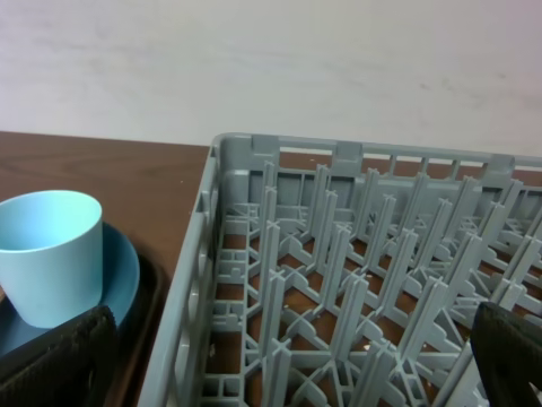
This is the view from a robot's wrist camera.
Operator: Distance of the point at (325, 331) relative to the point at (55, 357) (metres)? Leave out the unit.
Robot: 0.251
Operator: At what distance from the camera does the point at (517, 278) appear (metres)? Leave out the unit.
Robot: 0.296
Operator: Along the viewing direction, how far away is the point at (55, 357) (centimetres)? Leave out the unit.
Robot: 7.3
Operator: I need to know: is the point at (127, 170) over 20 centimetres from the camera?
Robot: yes
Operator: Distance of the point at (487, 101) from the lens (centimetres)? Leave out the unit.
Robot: 59.3
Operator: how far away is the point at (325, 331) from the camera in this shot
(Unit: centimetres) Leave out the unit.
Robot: 29.7
